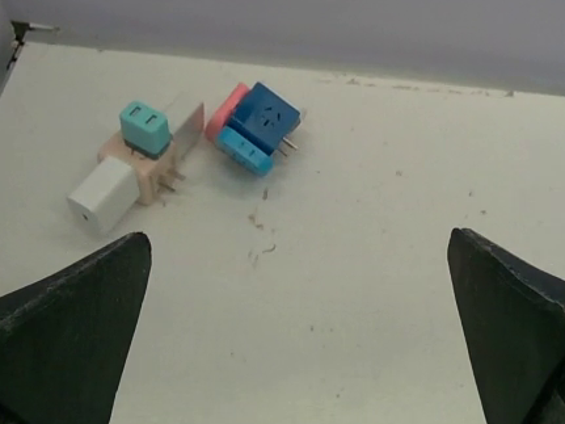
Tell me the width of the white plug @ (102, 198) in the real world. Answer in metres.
Around 0.07 metres across.

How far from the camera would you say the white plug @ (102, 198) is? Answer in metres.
I'd say 0.45 metres.

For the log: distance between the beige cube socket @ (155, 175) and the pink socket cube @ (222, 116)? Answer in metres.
0.09 metres or so.

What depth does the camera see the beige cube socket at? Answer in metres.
Estimated at 0.51 metres.

